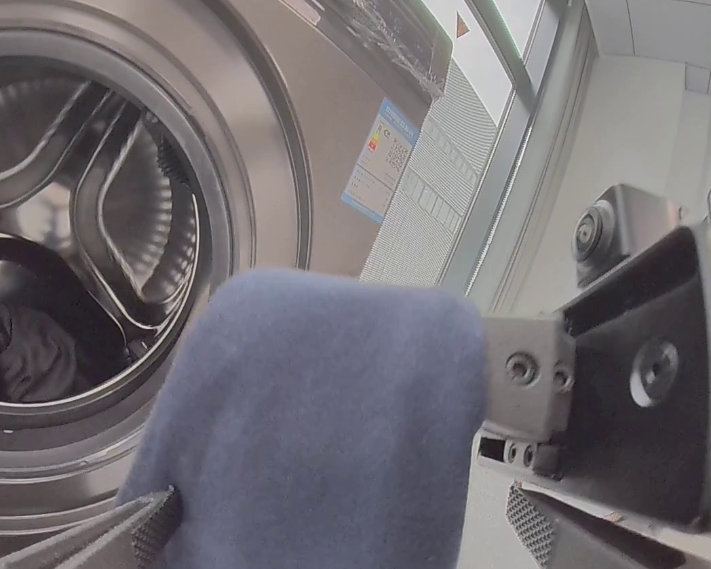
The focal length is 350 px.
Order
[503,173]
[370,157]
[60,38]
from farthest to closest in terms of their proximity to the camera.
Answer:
[503,173], [370,157], [60,38]

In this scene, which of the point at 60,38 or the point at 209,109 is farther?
the point at 209,109

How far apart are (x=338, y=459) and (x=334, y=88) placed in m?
0.292

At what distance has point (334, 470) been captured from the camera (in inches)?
2.69

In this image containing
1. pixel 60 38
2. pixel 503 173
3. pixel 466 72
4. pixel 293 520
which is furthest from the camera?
pixel 503 173

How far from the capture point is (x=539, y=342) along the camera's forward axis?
0.235 ft

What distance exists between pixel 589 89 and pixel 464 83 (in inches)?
55.11

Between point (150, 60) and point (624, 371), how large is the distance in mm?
283

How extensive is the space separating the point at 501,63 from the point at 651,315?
91.10 inches

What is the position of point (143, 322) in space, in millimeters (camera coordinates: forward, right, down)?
(511, -343, 57)

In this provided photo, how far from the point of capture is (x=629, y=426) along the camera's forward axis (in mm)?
59

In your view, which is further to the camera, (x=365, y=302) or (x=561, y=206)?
(x=561, y=206)

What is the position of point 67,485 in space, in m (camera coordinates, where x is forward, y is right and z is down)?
(0.216, -0.248, 0.169)

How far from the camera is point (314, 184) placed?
0.982 feet

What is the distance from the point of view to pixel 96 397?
0.276 metres

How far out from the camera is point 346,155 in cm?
31.0

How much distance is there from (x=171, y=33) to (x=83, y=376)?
341 mm

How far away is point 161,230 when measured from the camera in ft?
1.633

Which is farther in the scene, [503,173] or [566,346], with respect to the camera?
[503,173]

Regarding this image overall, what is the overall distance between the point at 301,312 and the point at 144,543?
0.247ft

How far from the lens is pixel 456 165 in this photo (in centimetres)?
183.4

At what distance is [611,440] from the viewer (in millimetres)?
63

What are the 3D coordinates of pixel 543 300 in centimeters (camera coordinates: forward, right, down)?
(219.7, 125.1, 8.7)
